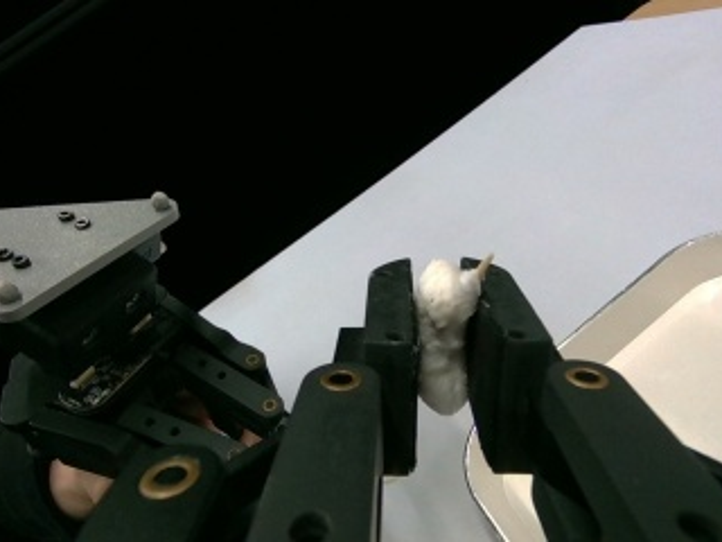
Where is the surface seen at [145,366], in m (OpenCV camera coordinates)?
(-0.084, 0.038, 0.198)

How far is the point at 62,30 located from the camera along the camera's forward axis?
883 mm

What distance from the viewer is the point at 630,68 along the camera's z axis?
1.247 ft

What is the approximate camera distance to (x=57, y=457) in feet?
0.62

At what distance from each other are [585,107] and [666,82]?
0.06 metres

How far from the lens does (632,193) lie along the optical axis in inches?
10.48

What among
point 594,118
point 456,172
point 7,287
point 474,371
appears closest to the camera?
point 474,371

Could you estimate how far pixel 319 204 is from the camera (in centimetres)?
112.0

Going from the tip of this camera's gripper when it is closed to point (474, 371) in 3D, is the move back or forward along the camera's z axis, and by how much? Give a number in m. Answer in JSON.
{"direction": "back", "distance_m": 0.022}

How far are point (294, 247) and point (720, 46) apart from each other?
15.25 inches

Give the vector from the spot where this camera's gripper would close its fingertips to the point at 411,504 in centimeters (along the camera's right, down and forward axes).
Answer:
(0.5, 9.0, 8.9)

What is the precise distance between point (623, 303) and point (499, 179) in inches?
7.49

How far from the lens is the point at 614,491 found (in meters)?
0.05

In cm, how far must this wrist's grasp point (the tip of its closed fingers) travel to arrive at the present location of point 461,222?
24.7

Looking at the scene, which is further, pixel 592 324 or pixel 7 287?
pixel 592 324

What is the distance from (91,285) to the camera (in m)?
0.19

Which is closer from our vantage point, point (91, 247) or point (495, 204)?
point (91, 247)

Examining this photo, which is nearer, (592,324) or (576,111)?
(592,324)

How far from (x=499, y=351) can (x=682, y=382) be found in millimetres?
135

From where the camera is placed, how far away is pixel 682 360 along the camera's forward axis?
17.6cm

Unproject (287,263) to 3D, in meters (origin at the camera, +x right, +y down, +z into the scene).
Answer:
(-0.069, -0.008, 0.477)

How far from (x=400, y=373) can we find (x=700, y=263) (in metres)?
0.18

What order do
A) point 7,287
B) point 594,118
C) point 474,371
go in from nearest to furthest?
1. point 474,371
2. point 7,287
3. point 594,118

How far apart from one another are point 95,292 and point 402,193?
0.30 m

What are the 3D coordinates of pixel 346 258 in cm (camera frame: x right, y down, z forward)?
(-1.1, -1.0, 41.0)

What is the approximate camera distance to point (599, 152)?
1.034ft

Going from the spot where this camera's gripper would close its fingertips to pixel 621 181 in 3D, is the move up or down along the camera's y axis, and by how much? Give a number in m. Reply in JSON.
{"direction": "up", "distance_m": 0.059}
